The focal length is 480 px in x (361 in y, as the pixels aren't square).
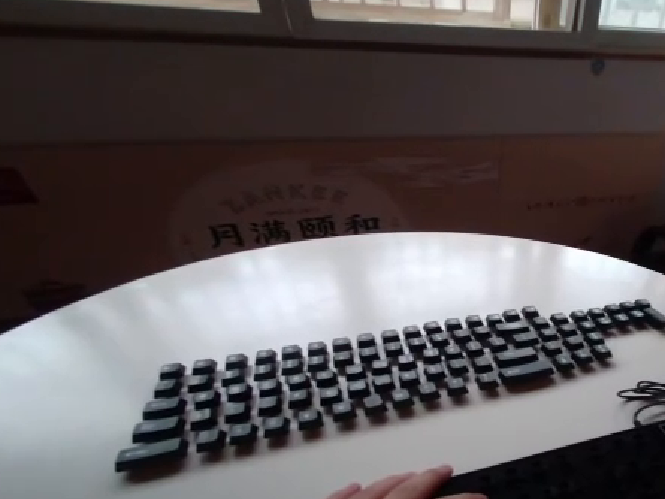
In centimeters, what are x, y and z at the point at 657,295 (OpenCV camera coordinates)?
(37.3, 6.7, 47.9)

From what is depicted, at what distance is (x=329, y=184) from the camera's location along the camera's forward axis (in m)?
1.40

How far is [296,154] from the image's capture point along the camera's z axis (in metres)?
1.39

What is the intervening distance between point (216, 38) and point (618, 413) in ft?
4.29

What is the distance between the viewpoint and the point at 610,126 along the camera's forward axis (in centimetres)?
135.2

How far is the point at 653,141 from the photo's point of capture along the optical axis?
139.5 cm

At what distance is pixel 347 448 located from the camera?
357 mm

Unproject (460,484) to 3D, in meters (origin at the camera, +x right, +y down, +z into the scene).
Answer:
(0.075, 0.201, 0.283)

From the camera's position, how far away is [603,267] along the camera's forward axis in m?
0.57

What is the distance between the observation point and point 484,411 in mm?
364

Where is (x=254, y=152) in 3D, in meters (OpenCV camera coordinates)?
(-0.163, -0.307, 1.381)

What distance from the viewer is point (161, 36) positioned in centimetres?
135.0

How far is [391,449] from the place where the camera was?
1.119 ft
